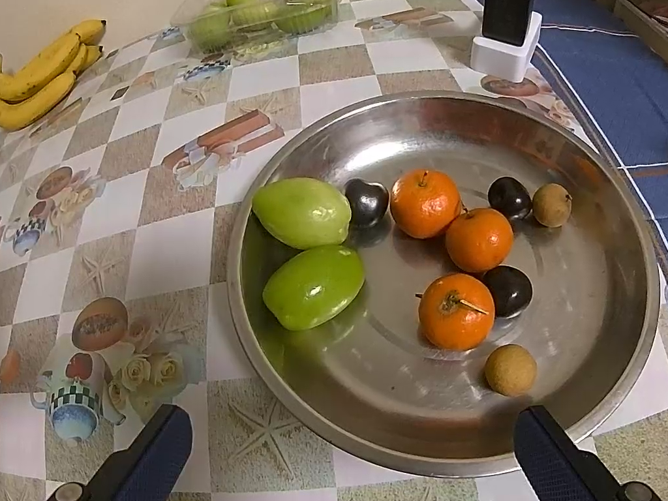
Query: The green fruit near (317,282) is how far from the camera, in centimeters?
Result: 19.2 centimeters
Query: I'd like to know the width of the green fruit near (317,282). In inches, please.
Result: 1.4 inches
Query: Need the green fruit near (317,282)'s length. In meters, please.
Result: 0.052 meters
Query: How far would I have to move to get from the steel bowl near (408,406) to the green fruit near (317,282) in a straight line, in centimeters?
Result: 7.4 centimeters
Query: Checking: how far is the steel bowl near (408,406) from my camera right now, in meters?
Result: 0.188 meters
